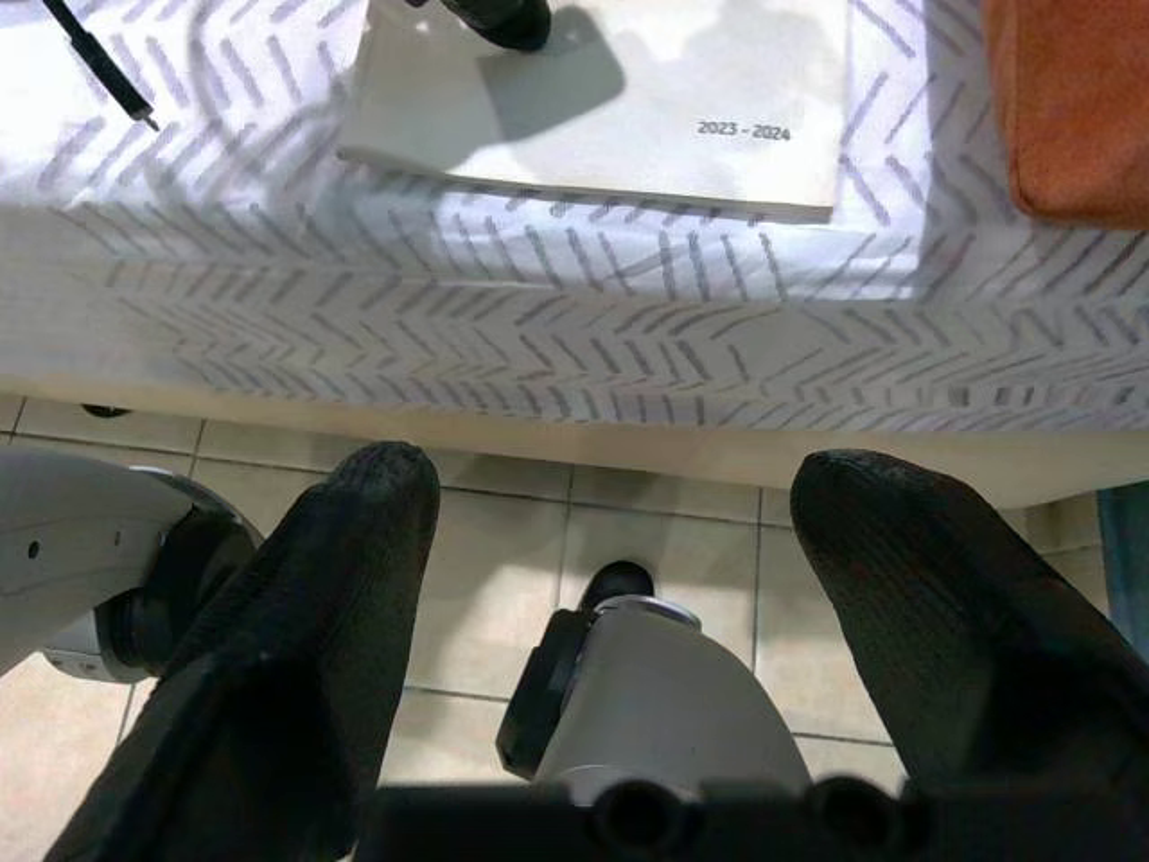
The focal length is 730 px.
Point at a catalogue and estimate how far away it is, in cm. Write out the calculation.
Location: (611, 99)
Endpoints: (347, 111), (846, 111)
Size in the image = 846 - 347 = 499 px
Physical size: about 19.6 cm
Distance = focal length * physical size / size in the image = 730 * 19.6 / 499 = 28.7 cm
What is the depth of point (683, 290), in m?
0.32
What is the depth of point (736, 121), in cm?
27.9
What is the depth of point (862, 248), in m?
0.29
